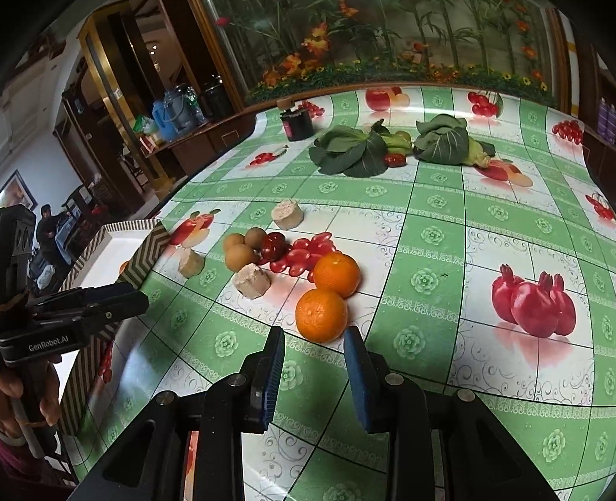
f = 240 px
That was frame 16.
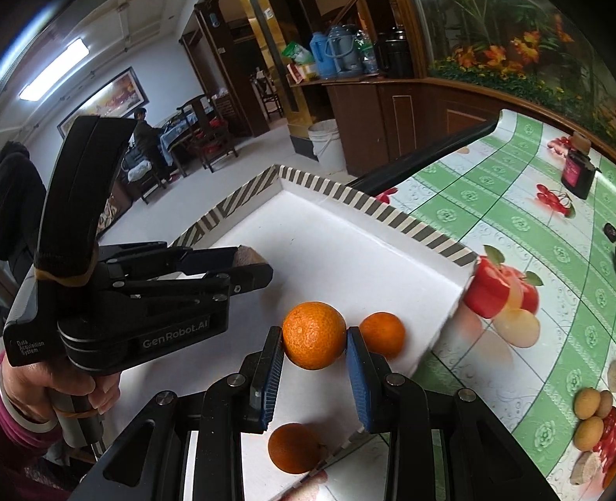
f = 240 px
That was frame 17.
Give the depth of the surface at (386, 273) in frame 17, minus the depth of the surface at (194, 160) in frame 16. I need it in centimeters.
-127.6 centimeters.
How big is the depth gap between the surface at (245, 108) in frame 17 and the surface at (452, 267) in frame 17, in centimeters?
About 282.0 centimeters.
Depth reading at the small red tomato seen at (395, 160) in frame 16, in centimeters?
About 27.3 centimeters.
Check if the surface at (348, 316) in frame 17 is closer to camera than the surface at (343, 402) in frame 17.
No.
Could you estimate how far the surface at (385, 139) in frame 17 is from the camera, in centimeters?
About 123.2 centimeters.
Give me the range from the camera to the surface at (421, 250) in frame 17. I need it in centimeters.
About 16.9 centimeters.
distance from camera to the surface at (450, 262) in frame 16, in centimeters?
About 16.3 centimeters.
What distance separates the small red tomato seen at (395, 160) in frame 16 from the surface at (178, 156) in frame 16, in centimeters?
About 167.1 centimeters.
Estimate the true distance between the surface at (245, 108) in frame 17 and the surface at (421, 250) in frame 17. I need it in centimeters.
About 362.3 centimeters.
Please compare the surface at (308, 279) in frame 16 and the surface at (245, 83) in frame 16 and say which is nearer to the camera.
The surface at (308, 279) in frame 16.
